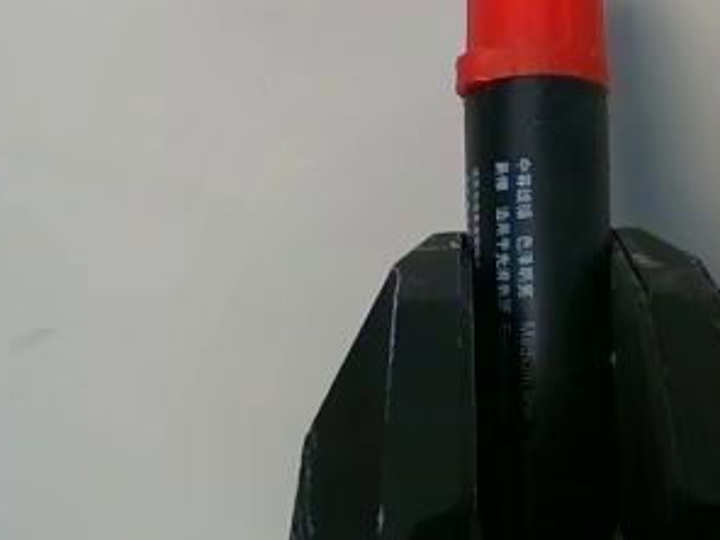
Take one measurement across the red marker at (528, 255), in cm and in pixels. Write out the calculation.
Actual span ~ 1.5 cm
Edge pixels: (474, 257), (608, 254)
Span in pixels = sqrt((608 - 474)**2 + (257 - 254)**2) = 134 px
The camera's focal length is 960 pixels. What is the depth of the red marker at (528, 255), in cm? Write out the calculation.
Depth = focal length * actual span / span in pixels = 960 * 1.5 / 134 = 10.7 cm
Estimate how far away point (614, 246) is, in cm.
11.3
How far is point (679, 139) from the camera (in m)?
0.17
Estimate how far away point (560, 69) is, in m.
0.11
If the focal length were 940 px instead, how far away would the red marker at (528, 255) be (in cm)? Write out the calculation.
Depth = focal length * actual span / span in pixels = 940 * 1.5 / 134 = 10.5 cm
